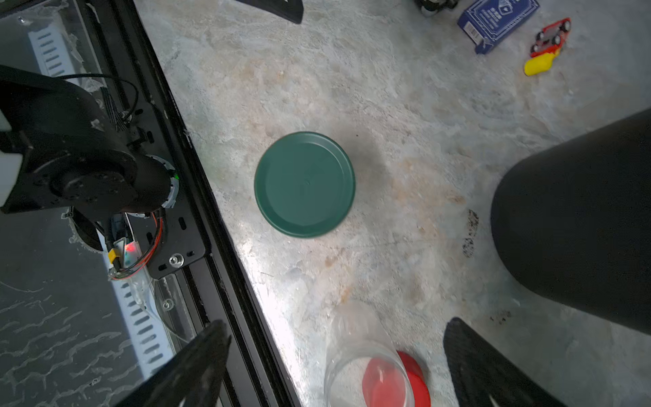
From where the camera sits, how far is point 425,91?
1.023 ft

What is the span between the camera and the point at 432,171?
0.985 ft

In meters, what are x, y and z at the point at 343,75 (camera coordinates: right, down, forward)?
(0.017, -0.160, 0.313)

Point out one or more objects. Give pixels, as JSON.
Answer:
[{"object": "empty small glass", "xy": [367, 351]}]

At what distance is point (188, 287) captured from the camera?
0.272 metres

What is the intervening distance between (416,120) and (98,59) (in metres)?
0.436

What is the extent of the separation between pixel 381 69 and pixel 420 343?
334 mm

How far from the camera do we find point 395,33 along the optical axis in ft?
1.049

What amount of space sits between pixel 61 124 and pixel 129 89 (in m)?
0.195

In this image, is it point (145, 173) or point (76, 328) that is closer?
point (145, 173)

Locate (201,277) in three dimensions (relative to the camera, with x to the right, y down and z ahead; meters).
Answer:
(-0.156, 0.085, 0.274)

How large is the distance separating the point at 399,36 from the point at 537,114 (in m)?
0.215

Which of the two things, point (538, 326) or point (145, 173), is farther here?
point (538, 326)

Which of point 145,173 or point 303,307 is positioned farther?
point 303,307

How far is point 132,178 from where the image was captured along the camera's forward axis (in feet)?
0.676

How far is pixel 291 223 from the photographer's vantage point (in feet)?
0.588

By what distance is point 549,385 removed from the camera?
0.275m

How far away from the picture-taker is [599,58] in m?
0.325
